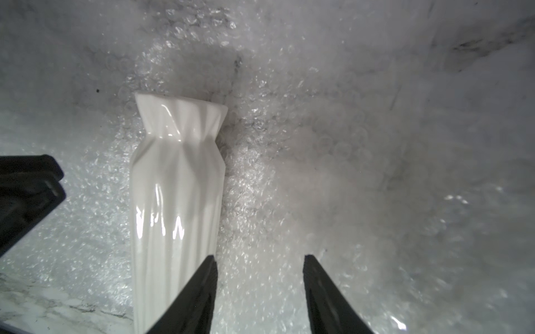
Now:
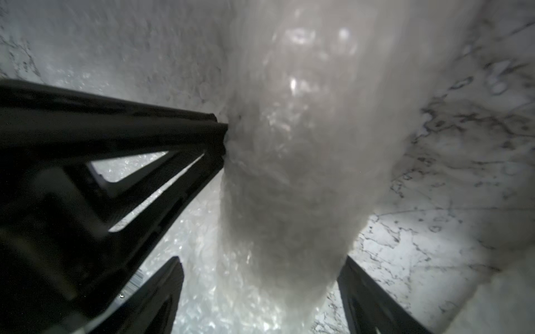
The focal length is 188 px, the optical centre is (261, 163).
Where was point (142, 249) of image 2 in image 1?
moved
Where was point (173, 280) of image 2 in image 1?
on the gripper
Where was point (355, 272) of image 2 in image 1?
on the gripper
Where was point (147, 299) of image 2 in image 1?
on the gripper
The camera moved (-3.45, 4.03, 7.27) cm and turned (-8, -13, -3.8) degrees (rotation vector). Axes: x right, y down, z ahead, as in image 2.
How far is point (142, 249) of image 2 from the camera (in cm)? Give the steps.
Same point in image 1: it moved, so can't triangulate
Estimated depth ~ 7.0 cm
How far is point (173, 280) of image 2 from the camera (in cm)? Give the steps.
Same point in image 1: it moves with the camera, so can't triangulate
Estimated depth ~ 8.7 cm
